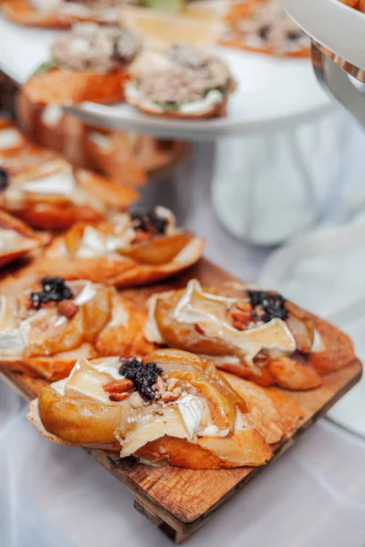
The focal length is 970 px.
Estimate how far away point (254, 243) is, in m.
0.677
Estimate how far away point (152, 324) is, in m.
0.478
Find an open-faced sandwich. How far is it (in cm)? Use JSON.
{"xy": [162, 412], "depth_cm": 41.2}
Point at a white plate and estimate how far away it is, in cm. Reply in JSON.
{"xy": [246, 106], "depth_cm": 58.1}
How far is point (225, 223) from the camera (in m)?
0.690
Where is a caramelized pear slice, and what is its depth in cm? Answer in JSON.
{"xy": [198, 366], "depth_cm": 43.7}
